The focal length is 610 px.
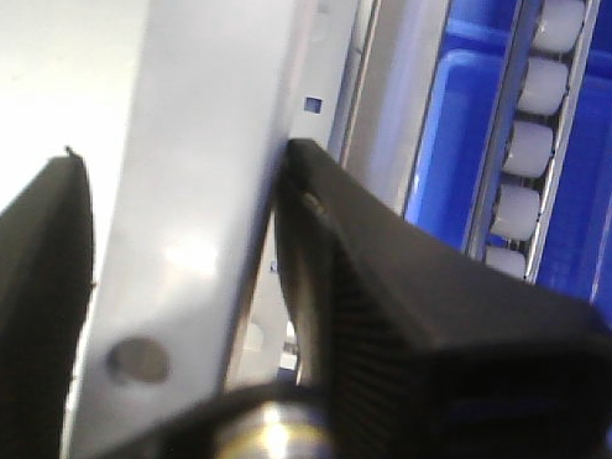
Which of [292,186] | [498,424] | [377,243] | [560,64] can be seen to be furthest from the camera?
[560,64]

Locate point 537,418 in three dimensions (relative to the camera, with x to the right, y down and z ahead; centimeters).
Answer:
(2.3, 1.9, 6.1)

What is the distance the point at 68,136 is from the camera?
27.1 cm

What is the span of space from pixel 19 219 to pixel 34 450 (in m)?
0.032

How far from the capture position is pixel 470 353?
0.056 meters

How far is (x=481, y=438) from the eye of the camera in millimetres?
61

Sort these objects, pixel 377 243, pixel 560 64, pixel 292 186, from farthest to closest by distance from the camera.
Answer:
pixel 560 64, pixel 292 186, pixel 377 243

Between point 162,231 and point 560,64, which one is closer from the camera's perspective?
point 162,231

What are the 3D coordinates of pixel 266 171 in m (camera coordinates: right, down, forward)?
(-0.006, -0.010, 0.099)

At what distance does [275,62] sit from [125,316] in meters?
0.044

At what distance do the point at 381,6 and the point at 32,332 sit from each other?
219 mm

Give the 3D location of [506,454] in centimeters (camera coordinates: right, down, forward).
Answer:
(2.0, 2.3, 6.2)

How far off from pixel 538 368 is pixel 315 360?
45 mm

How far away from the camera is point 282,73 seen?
0.095 m

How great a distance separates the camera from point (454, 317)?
62 mm

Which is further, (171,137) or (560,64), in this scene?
(560,64)

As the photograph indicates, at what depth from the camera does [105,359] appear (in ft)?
0.274

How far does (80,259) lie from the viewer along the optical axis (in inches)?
4.25

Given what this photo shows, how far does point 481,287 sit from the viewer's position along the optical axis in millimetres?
70

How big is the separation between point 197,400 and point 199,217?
0.086ft

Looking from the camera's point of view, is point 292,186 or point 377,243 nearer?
point 377,243

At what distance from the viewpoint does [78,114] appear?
0.271 m

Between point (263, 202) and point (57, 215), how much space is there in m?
0.031
